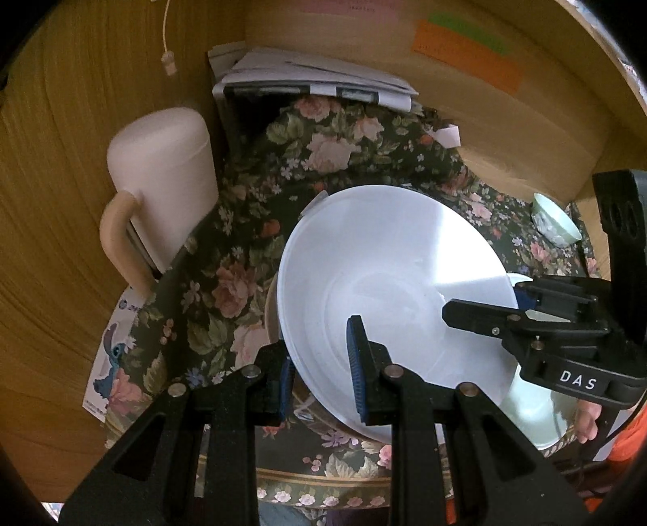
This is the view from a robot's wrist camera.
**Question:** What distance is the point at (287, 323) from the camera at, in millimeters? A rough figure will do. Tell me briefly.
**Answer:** About 99 millimetres from the camera.

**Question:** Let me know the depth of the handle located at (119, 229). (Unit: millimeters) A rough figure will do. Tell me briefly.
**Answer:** Around 107 millimetres.

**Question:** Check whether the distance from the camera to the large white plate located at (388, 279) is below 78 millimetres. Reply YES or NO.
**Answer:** NO

